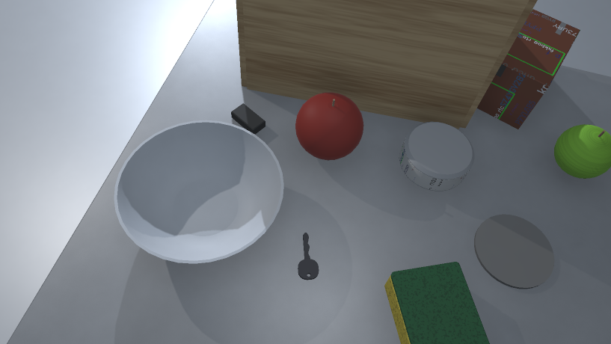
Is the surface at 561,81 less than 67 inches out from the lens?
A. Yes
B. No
A
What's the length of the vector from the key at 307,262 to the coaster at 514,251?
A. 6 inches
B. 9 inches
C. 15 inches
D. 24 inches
B
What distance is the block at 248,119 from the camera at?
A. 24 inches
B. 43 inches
A
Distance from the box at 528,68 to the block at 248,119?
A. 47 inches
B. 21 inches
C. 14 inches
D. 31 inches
C
